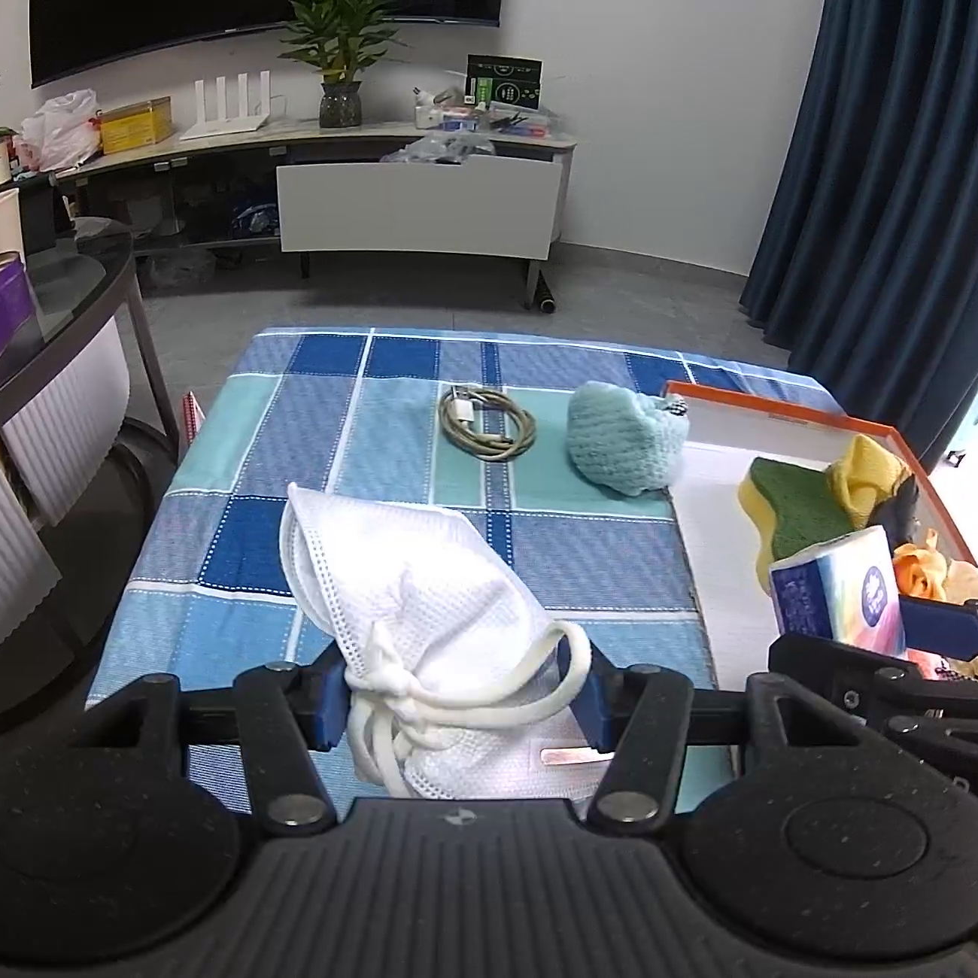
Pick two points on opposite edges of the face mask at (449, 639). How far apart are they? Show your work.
Physical span ≈ 5.5 cm
Opposite edges: (336, 642), (588, 637)
Span in pixels = √((588 − 336)² + (642 − 637)²) = 252 px
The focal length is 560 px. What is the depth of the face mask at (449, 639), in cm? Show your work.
Depth = focal length × physical span ÷ span in pixels = 560 × 5.5 ÷ 252 = 12.2 cm
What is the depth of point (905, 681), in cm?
10.1
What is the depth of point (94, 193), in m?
1.05
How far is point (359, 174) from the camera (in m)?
1.01
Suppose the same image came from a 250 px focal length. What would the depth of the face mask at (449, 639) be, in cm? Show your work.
Depth = focal length × physical span ÷ span in pixels = 250 × 5.5 ÷ 252 = 5.5 cm
